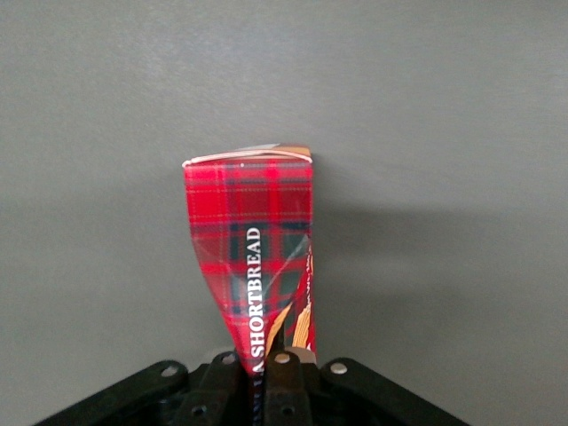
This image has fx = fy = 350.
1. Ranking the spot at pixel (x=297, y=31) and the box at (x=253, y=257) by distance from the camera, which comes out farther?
The spot at pixel (x=297, y=31)
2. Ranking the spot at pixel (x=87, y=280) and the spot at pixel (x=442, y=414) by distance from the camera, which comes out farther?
The spot at pixel (x=87, y=280)
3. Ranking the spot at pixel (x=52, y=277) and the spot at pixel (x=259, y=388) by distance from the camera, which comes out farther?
The spot at pixel (x=52, y=277)
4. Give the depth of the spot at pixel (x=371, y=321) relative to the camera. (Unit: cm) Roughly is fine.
24 cm
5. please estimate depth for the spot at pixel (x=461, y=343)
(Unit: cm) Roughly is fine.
25 cm
